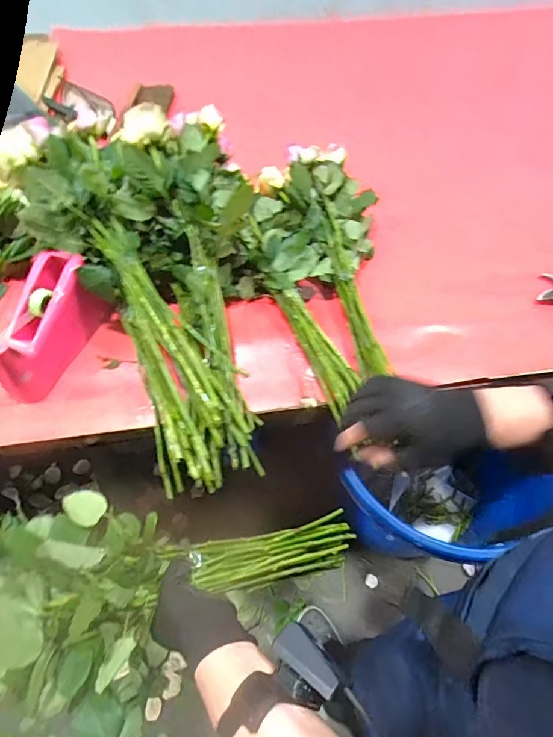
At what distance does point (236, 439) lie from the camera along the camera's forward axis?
0.53 m

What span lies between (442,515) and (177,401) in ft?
3.09

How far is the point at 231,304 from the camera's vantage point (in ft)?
2.32

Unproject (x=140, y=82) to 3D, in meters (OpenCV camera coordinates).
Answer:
(-0.339, -0.714, 1.042)

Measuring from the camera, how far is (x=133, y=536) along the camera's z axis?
1.740ft

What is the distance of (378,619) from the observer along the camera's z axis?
3.733 feet

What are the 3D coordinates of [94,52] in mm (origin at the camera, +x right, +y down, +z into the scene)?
(-457, -792, 1048)

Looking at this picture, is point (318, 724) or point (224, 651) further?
point (224, 651)

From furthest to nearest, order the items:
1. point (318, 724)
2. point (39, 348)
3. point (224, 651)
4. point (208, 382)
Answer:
point (39, 348) → point (208, 382) → point (224, 651) → point (318, 724)

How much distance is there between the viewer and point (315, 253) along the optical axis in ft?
2.28

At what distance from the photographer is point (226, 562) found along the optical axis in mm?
511

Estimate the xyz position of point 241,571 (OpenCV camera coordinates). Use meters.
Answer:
(-0.042, 0.244, 0.504)

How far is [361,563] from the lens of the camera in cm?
122.8

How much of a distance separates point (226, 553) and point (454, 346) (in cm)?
44.4

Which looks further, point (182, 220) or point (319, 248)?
point (319, 248)

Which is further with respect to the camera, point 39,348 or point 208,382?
point 39,348

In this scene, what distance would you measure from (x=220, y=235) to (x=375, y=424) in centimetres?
37.2

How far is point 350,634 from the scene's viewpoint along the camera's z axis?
1.10m

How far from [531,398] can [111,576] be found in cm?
45.9

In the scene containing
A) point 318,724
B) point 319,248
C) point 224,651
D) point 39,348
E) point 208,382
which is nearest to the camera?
point 318,724

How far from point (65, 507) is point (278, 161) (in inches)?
33.58

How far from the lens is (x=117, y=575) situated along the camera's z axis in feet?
1.49

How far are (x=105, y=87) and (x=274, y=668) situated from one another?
1.33 meters
